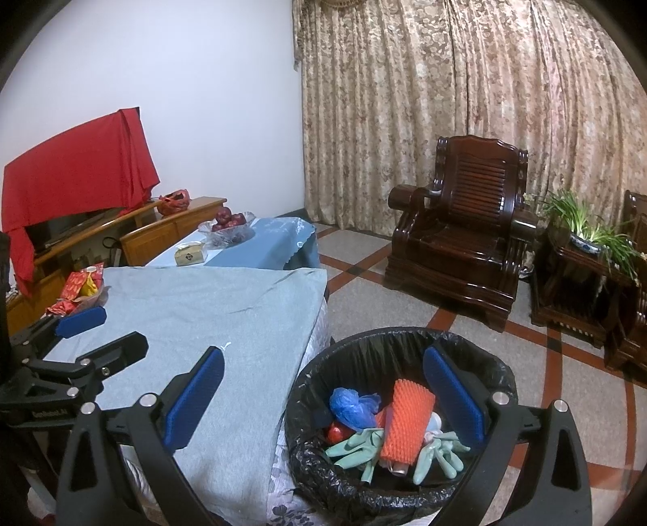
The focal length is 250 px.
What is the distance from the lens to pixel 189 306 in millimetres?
610

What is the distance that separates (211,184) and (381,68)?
1879 millimetres

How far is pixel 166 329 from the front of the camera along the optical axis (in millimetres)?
521

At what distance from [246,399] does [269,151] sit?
2.432 meters

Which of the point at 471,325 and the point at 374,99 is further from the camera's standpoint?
the point at 374,99

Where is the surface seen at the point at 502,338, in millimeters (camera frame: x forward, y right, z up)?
(1028, 935, -328)

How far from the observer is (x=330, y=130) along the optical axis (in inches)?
88.10

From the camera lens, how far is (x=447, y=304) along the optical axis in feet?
4.402

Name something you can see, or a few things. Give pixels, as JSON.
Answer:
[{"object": "black-lined bin", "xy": [404, 496]}]

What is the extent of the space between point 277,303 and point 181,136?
6.051 feet

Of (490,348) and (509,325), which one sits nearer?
(490,348)

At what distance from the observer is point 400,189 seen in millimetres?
1298

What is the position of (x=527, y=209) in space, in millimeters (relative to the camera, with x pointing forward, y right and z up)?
(1199, 1363, 447)

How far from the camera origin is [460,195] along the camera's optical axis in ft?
4.983

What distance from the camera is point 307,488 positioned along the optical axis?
0.216 m

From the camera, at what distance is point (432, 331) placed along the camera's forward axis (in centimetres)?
43.1

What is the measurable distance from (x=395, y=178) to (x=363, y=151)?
407 millimetres

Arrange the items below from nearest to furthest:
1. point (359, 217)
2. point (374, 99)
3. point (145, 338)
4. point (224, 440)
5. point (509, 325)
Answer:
point (145, 338)
point (224, 440)
point (509, 325)
point (374, 99)
point (359, 217)
